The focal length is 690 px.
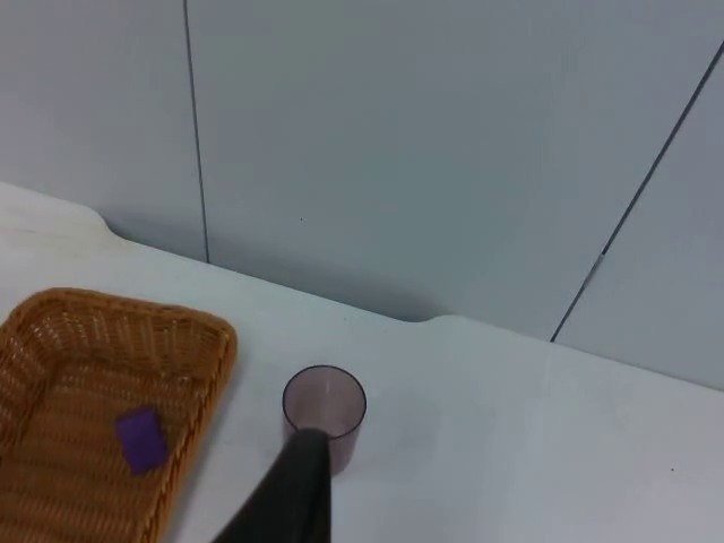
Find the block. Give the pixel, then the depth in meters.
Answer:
[141,439], 0.597 meters

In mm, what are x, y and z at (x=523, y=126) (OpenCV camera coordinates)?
(133, -135, 565)

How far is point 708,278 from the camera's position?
2.078ft

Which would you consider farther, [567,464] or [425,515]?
[567,464]

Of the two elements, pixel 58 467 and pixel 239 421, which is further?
pixel 239 421

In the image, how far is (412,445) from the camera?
26.00 inches

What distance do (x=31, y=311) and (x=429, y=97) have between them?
40.4 cm

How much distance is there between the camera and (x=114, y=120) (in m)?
0.69

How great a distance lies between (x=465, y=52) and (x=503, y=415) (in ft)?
1.16

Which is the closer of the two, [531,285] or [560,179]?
[560,179]

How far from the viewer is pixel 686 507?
652 mm

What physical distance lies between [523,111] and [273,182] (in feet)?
0.86

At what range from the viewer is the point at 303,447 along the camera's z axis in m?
0.11

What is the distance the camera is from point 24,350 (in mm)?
626

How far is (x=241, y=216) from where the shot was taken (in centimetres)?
74.5

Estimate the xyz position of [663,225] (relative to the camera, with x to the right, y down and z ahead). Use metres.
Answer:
(0.262, -0.057, 0.602)

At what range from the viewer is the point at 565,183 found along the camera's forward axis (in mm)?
597

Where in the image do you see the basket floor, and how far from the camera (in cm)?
(68, 454), 60.8 cm

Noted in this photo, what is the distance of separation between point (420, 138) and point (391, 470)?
0.995 ft
